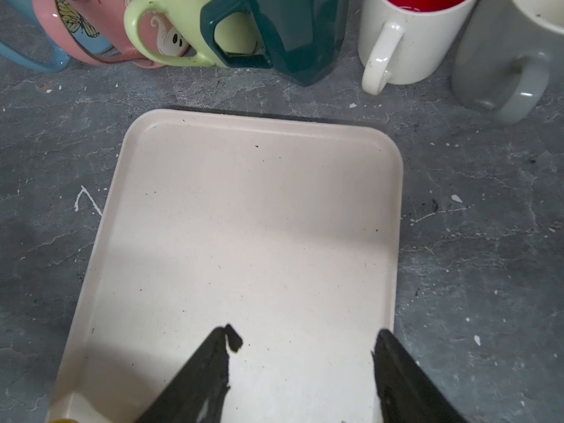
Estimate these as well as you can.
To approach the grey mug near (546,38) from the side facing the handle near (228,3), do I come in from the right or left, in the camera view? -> left
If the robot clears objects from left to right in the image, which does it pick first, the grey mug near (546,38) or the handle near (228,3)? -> the handle
